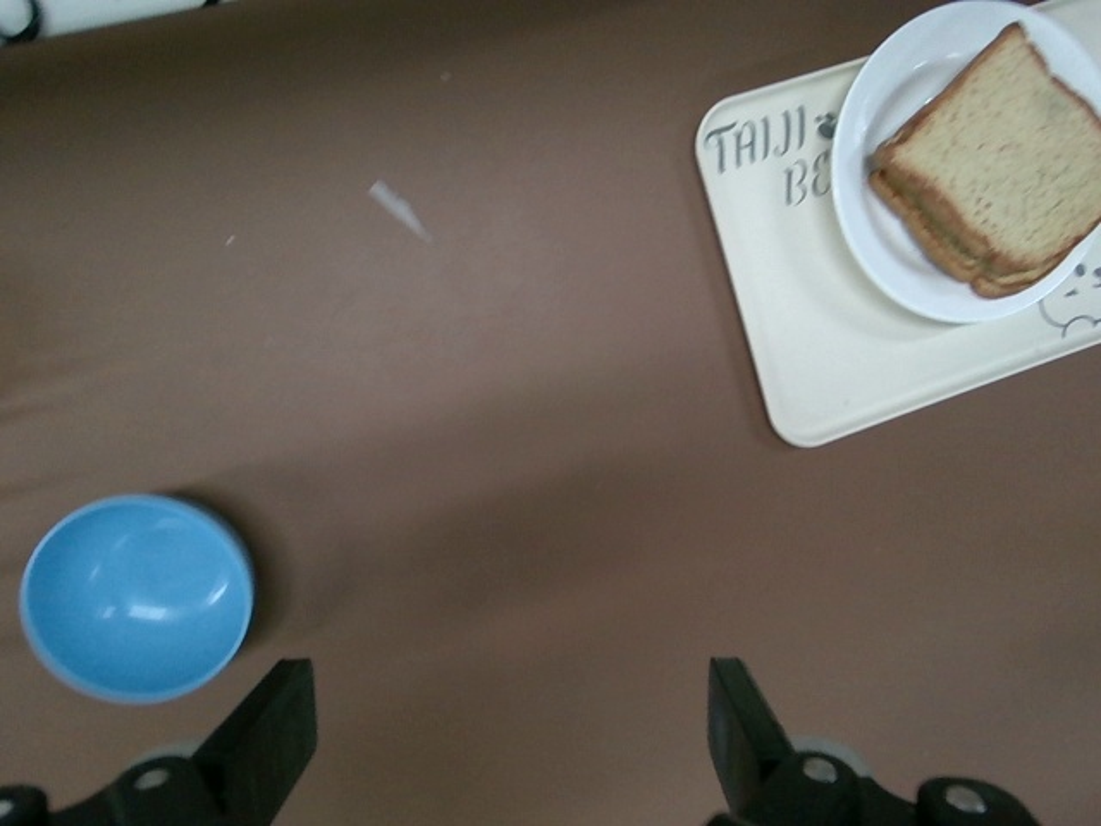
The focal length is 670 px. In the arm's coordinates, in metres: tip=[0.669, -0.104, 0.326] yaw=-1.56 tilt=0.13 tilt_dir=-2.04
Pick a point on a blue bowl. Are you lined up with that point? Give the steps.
Blue bowl: at (135, 594)
Spot straight below the gripper: (488, 439)
Gap right in the picture ≈ -0.247 m
Gap up in the picture ≈ -0.094 m
Picture right, in the arm's axes = (cos(yaw), sin(yaw)) = (cos(-1.56), sin(-1.56)) = (0.011, -1.000)
Picture up, in the arm's axes = (-sin(yaw), cos(yaw)) = (1.000, 0.011)
Move = gap right × picture right + gap up × picture up = -0.247 × (0.011, -1.000) + (-0.094) × (1.000, 0.011) = (-0.097, 0.246) m
New position = tip + move = (0.669, -0.104) + (-0.097, 0.246) = (0.572, 0.142) m
Distance to move = √((-0.097)² + 0.246²) = 0.264 m
Lined up (within 0.02 m)? 0.264 ≥ 0.02, so no
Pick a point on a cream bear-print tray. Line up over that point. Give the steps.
Cream bear-print tray: at (847, 362)
Spot straight below the gripper: (488, 439)
Gap right in the picture ≈ 0.280 m
Gap up in the picture ≈ 0.048 m
Picture right, in the arm's axes = (cos(yaw), sin(yaw)) = (cos(-1.56), sin(-1.56)) = (0.011, -1.000)
Picture up, in the arm's axes = (-sin(yaw), cos(yaw)) = (1.000, 0.011)
Move = gap right × picture right + gap up × picture up = 0.280 × (0.011, -1.000) + 0.048 × (1.000, 0.011) = (0.051, -0.279) m
New position = tip + move = (0.669, -0.104) + (0.051, -0.279) = (0.720, -0.383) m
Distance to move = √(0.051² + (-0.279)²) = 0.284 m
Lined up to begin with (within 0.02 m)? 0.284 ≥ 0.02, so no
